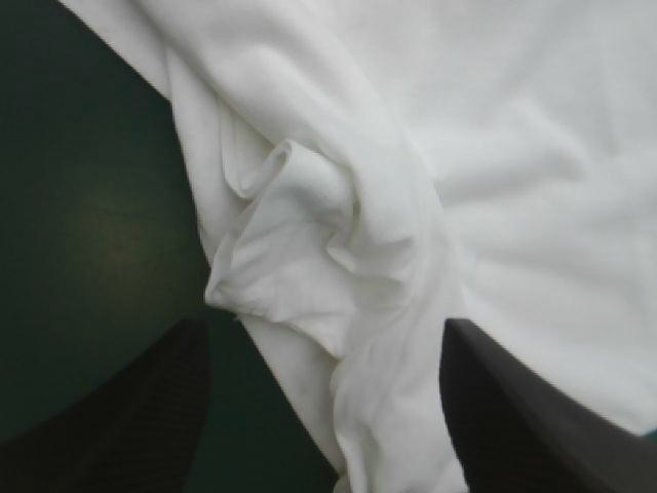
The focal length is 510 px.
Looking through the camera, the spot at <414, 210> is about 16.4 centimetres away.
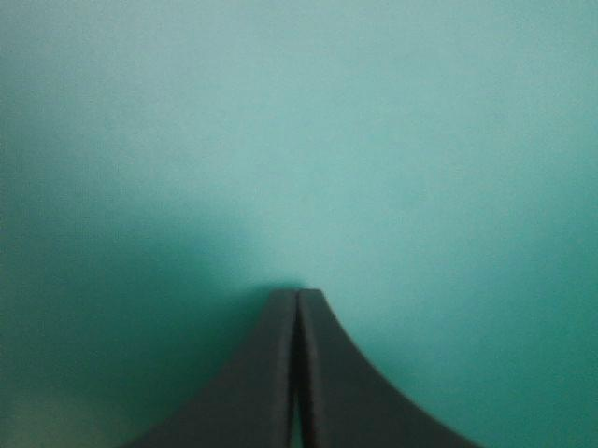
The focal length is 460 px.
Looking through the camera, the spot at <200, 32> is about 12.8 centimetres away.
